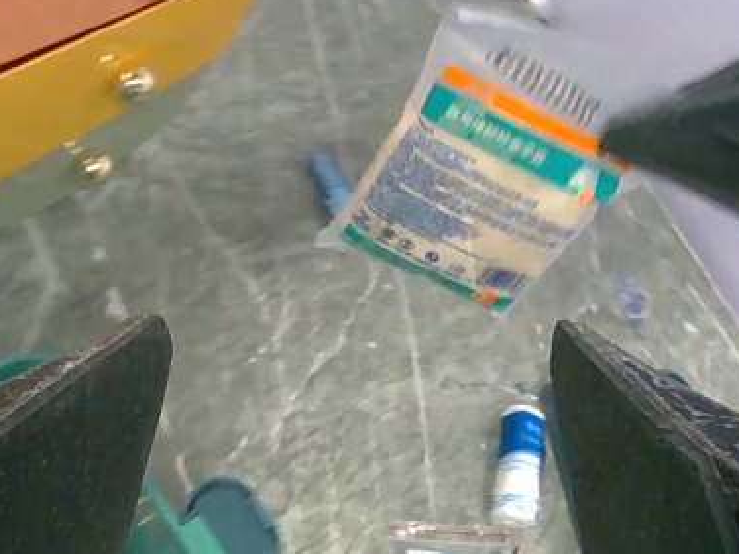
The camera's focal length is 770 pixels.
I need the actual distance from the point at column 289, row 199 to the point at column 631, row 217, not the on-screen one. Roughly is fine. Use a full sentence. In the real scene, the point at column 289, row 199 and the point at column 631, row 217 are separated by 394 mm, point to point.
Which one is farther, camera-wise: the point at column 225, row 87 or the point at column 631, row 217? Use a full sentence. Between the point at column 631, row 217 and the point at column 225, row 87, the one that lies farther from the camera is the point at column 631, row 217.
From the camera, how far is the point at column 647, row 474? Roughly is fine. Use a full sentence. Relative to the camera, the point at column 647, row 474 sits at a depth of 93 mm.
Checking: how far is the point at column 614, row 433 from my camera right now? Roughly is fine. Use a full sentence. The point at column 614, row 433 has a depth from the camera of 105 mm.
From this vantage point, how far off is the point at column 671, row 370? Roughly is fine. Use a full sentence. The point at column 671, row 370 lies at roughly 700 mm from the camera.
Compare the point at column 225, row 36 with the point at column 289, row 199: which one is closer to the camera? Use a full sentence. Of the point at column 225, row 36 and the point at column 289, row 199, the camera is closer to the point at column 225, row 36.
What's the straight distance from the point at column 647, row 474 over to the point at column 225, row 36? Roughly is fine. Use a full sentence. Taking depth into account, the point at column 647, row 474 and the point at column 225, row 36 are 431 mm apart.
